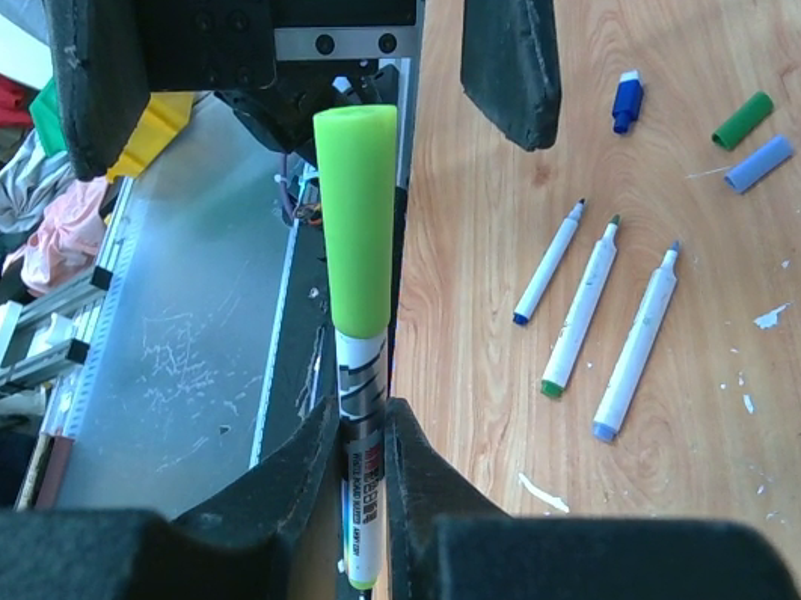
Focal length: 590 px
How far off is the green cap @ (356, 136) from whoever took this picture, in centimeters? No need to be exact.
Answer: Somewhere near 8 cm.
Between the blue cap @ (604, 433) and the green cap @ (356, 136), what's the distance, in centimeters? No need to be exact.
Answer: Around 25 cm, point to point.
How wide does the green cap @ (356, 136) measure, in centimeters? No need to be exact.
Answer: About 1 cm across.
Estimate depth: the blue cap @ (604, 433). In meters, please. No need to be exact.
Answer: Looks like 0.29 m.
